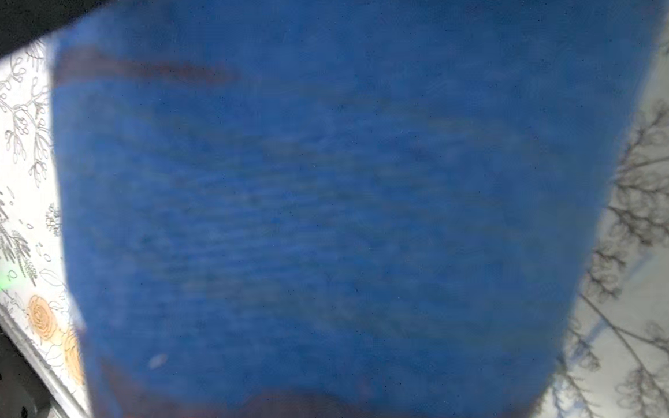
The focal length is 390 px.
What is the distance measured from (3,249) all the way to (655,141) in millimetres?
311

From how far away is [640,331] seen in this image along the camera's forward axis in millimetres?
117

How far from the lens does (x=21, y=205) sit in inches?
8.06

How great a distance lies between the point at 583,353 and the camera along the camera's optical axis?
122 mm

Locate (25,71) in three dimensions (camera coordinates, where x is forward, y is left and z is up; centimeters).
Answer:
(18.8, 16.7, 7.0)

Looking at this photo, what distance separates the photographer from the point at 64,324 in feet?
0.678

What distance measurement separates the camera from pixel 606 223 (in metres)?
0.116

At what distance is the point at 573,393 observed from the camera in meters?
0.124

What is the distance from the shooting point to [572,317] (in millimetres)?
121

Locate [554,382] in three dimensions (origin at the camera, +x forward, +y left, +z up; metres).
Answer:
(0.125, -0.064, -0.048)

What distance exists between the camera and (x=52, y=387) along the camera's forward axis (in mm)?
218

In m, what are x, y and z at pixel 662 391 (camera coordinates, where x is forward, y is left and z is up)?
(0.117, -0.086, -0.046)

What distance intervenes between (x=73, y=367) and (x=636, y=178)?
0.887ft

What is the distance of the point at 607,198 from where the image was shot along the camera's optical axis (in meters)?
0.112
